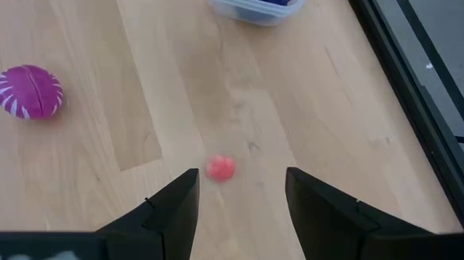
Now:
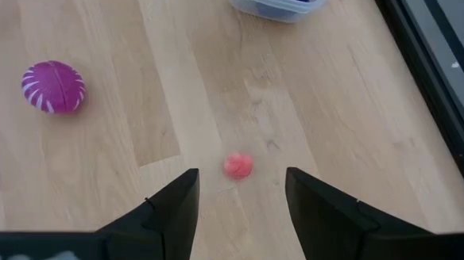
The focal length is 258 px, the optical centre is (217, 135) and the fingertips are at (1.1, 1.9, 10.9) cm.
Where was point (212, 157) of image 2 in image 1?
[195, 160]
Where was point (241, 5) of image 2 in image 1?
[221, 9]
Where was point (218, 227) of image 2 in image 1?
[201, 230]
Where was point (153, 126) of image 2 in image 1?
[134, 130]
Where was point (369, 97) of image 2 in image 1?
[346, 97]
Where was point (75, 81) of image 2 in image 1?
[52, 85]
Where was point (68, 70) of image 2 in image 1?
[45, 75]
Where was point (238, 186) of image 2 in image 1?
[221, 188]
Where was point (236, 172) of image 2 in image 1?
[218, 174]
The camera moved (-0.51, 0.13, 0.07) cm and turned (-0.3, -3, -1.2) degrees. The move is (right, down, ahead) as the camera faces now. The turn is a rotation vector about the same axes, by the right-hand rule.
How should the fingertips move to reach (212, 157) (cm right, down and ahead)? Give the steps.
Match in image 1: (195, 160)
Lens distortion: small
Without the rotation = (195, 160) rotated by (0.3, 3, 1.2) degrees = (208, 158)
Parallax in x = 208 - 212 = -4 px, too small to triangulate
Estimated depth: about 28.0 cm
Right of the camera = (x - centre x) * depth / focal length = (212 - 217) * 28.0 / 258 = -0.5 cm
Down from the camera = (y - centre y) * depth / focal length = (157 - 135) * 28.0 / 258 = 2.4 cm
From the fingertips = (right, down, depth) - fingertips = (-0.5, 2.4, 28.0) - (1.1, 1.9, 10.9) = (-1.6, 0.5, 17.1) cm
Is that point where the fingertips would close? no
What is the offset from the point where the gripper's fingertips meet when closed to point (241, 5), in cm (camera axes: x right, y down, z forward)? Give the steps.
Match in image 1: (221, 9)
Lens distortion: small
Without the rotation = (221, 9) rotated by (0.3, 3, 1.2) degrees = (237, 7)
Parallax in x = 237 - 241 = -4 px, too small to triangulate
Estimated depth: about 30.9 cm
Right of the camera = (x - centre x) * depth / focal length = (241 - 217) * 30.9 / 258 = 2.9 cm
Down from the camera = (y - centre y) * depth / focal length = (5 - 135) * 30.9 / 258 = -15.6 cm
From the fingertips = (right, down, depth) - fingertips = (2.9, -15.6, 30.9) - (1.1, 1.9, 10.9) = (1.8, -17.5, 20.0) cm
Is that point where the fingertips would close? no
